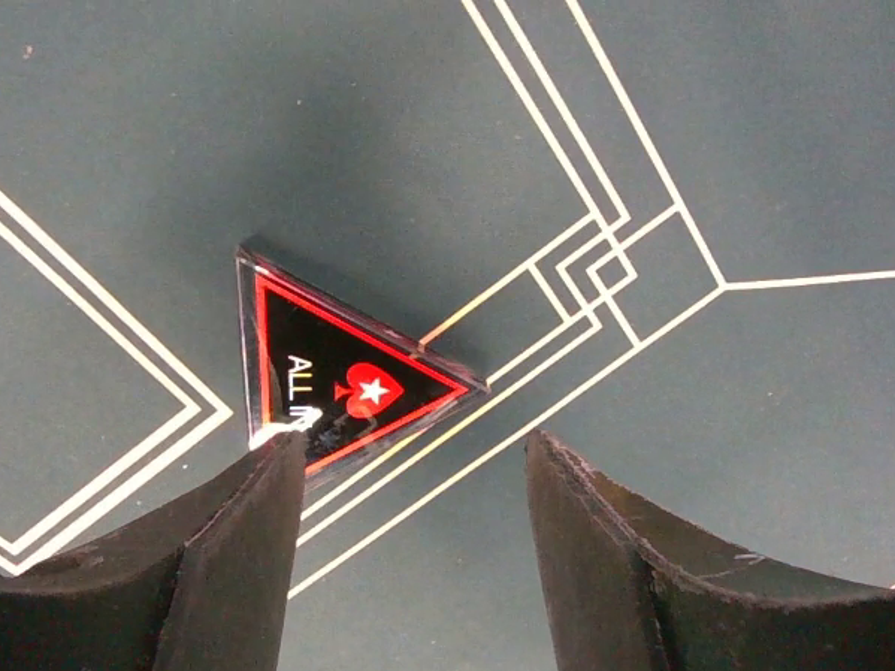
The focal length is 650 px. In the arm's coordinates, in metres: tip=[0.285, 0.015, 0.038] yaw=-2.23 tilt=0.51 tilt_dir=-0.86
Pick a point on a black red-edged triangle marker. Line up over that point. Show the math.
Black red-edged triangle marker: pixel (335, 365)
Spot straight below the gripper: (402, 440)
Offset right in the image ≈ -0.017 m
Offset up in the image ≈ 0.022 m
Image right, in the arm's axes = (cos(yaw), sin(yaw)) = (cos(-2.23), sin(-2.23)) = (-0.612, -0.790)
Image up, in the arm's axes = (-sin(yaw), cos(yaw)) = (0.790, -0.612)
Move = offset right × image right + offset up × image up = -0.017 × (-0.612, -0.790) + 0.022 × (0.790, -0.612) = (0.028, 0.000) m
New position = tip + move = (0.285, 0.015) + (0.028, 0.000) = (0.313, 0.015) m
Length of the move = √(0.028² + 0.000²) = 0.028 m
Lined up before the move (within 0.02 m)? 0.028 ≥ 0.02, so no
